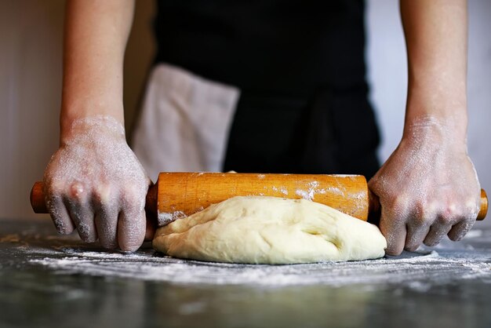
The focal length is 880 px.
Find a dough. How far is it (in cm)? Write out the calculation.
Location: (270, 234)
Edges: (156, 232), (382, 235)
Span in the image = √((382 − 156)² + (235 − 232)²) = 226 px
Physical span ≈ 19.5 cm
Depth = focal length × physical span / span in the image = 880 × 19.5 / 226 = 75.9 cm
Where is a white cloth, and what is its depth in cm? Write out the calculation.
Location: (183, 122)
Edges: (154, 180), (202, 78)
Span in the image = √((202 − 154)² + (180 − 78)²) = 113 px
Physical span ≈ 15.2 cm
Depth = focal length × physical span / span in the image = 880 × 15.2 / 113 = 118.4 cm
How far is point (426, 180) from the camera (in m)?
0.79
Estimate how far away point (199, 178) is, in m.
0.80
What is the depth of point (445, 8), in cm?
86.4
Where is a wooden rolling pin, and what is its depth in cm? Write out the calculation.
Location: (231, 185)
Edges: (30, 191), (485, 194)
Span in the image = √((485 − 30)² + (194 − 191)²) = 455 px
Physical span ≈ 41.3 cm
Depth = focal length × physical span / span in the image = 880 × 41.3 / 455 = 79.9 cm
